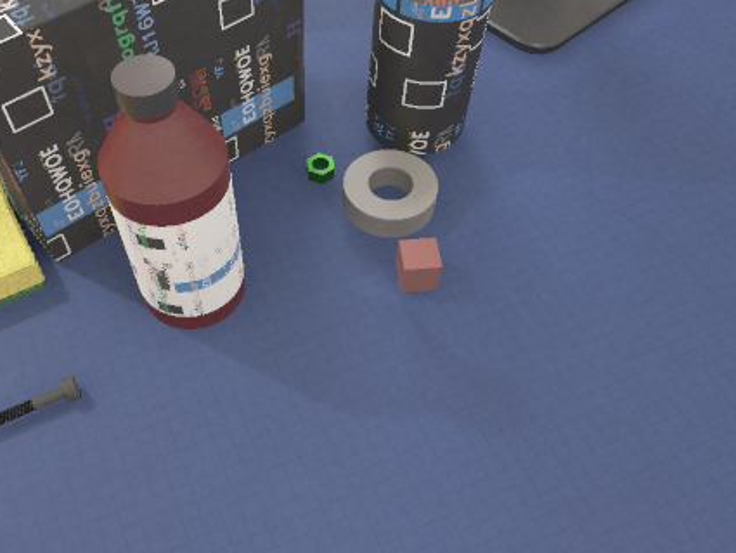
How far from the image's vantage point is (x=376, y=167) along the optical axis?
0.517 m

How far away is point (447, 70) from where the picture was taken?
1.603 ft

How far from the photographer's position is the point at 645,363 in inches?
18.00

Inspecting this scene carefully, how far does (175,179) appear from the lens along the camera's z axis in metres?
0.353

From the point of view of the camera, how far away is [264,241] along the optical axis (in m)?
0.496

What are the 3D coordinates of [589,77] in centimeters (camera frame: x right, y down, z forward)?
(18.1, -16.3, 61.8)

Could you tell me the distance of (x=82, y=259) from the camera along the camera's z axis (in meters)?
0.477

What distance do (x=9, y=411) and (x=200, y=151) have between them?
0.192m

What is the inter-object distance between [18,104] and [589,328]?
36.6cm

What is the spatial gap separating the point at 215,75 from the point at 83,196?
0.383ft

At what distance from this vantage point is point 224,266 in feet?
1.374

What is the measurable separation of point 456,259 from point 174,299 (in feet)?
0.636

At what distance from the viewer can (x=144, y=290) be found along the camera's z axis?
430 millimetres

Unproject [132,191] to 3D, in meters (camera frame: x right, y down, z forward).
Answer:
(-0.118, -0.043, 0.353)

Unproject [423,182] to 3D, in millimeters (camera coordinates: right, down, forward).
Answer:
(38, -65, 511)

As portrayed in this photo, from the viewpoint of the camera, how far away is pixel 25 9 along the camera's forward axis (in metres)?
0.368
